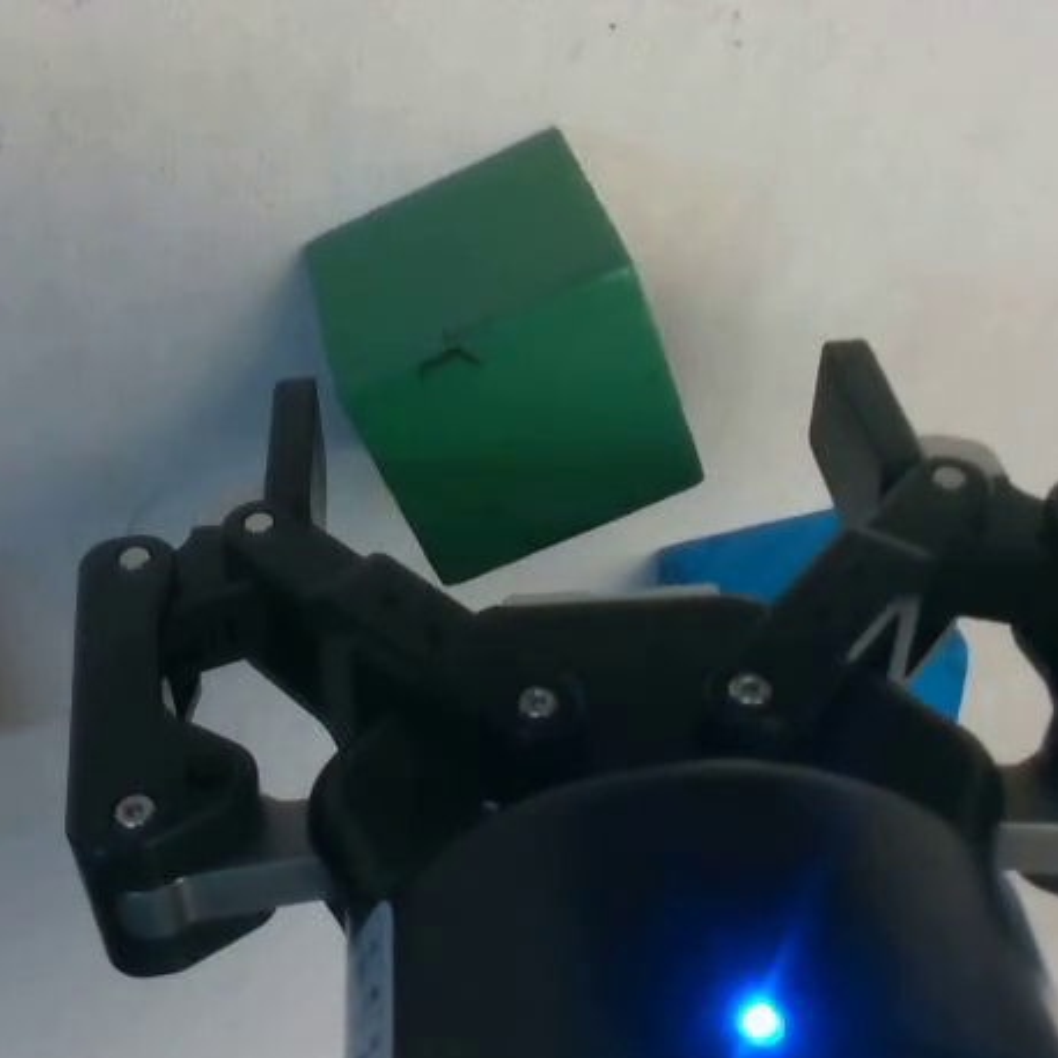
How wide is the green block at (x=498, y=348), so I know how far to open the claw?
Approximately 50 mm.

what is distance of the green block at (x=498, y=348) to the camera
Approximately 221 mm.

